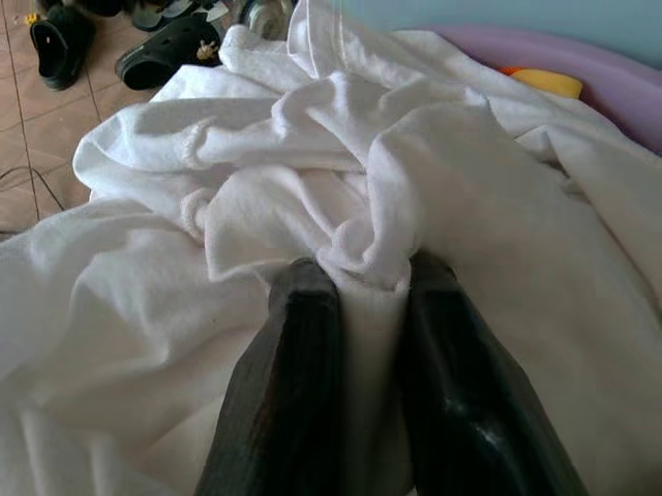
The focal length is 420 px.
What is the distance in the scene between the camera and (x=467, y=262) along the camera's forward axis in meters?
0.09

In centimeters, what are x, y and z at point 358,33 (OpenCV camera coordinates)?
(1.0, -8.8, 17.6)

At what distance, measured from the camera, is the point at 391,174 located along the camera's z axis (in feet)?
0.26

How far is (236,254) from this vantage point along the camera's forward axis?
0.328ft

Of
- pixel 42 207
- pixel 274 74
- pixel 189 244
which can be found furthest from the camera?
pixel 42 207

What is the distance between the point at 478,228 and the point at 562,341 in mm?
34

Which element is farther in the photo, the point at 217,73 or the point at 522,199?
the point at 217,73

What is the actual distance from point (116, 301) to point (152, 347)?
0.052 feet

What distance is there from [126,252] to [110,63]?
44.04 inches

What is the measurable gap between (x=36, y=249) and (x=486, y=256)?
0.12m

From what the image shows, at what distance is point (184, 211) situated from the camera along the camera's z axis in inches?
4.51

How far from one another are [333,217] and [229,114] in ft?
0.18

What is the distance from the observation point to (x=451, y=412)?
58mm

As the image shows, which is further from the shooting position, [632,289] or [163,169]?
[163,169]

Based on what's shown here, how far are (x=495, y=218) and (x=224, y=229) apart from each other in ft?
0.20

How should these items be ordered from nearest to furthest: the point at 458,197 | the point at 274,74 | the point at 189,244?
the point at 458,197 < the point at 189,244 < the point at 274,74

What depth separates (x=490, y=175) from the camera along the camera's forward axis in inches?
3.58

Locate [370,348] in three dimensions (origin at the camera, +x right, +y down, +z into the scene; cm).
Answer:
(0.6, 1.7, 7.0)

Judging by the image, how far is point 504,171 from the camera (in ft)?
0.31

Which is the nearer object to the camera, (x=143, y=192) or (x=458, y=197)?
(x=458, y=197)

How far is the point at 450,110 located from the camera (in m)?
0.09

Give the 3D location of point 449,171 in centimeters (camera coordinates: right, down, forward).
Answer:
(2.3, -1.5, 8.5)

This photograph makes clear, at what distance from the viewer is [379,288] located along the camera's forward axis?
72mm
